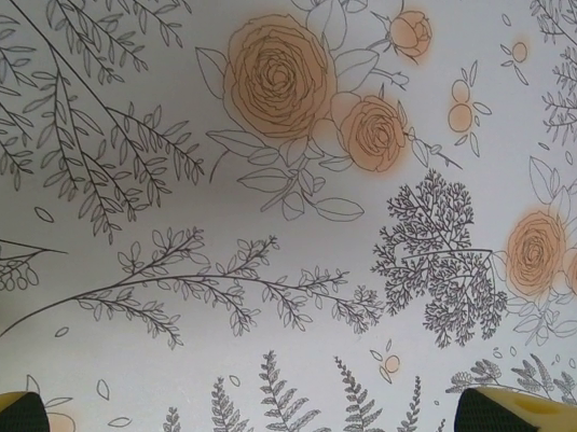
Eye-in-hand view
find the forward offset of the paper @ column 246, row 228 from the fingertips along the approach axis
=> Looks like 5.9 cm.
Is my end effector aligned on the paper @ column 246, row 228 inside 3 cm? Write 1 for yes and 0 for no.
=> 1
